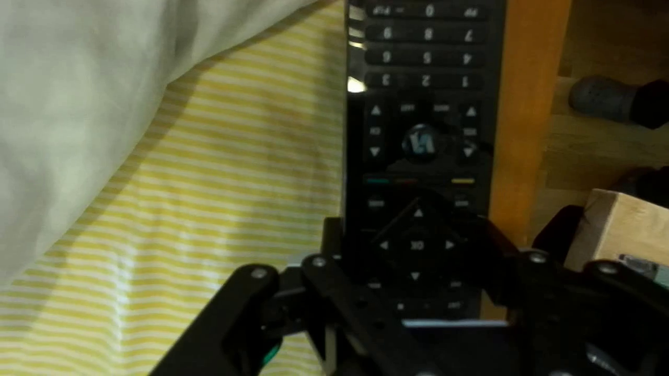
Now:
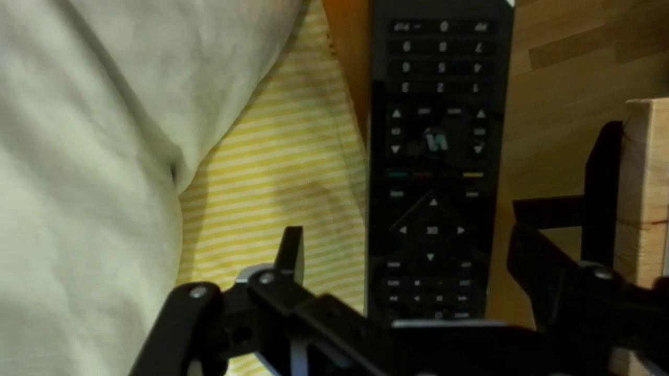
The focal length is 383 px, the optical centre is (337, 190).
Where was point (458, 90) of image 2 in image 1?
moved
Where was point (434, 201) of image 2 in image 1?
moved
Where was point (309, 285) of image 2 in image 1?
[255, 248]
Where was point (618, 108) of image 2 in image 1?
[535, 225]
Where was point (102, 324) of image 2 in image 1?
[0, 179]
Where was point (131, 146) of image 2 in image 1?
out of view
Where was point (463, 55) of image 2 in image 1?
moved
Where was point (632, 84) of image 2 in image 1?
[552, 209]
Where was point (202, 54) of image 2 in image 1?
out of view
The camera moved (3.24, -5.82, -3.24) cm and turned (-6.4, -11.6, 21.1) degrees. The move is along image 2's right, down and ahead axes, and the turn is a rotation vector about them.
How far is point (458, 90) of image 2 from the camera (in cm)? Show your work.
In image 1: it moved, so can't triangulate
Estimated depth ≈ 15.5 cm
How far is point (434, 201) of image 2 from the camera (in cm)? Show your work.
In image 1: it moved, so can't triangulate
Estimated depth ≈ 16.6 cm
